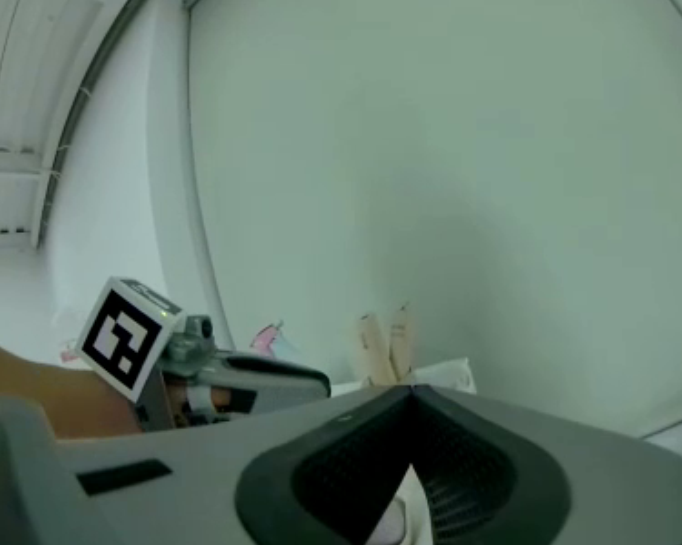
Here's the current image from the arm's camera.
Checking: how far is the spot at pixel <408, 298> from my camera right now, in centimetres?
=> Depth: 59.7 cm.
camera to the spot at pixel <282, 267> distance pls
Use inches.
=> It's 30.7 in away.
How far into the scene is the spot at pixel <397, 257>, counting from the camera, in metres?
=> Maybe 0.600 m.
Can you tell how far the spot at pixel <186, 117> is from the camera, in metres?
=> 1.009 m from the camera.
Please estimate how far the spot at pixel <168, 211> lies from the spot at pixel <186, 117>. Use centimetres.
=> 42.1 cm or so.
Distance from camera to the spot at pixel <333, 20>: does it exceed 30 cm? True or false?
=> true
